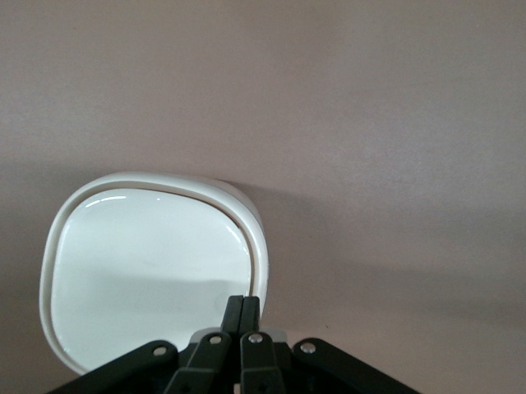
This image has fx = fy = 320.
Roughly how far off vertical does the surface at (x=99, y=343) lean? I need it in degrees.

87 degrees

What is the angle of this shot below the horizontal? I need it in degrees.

84 degrees

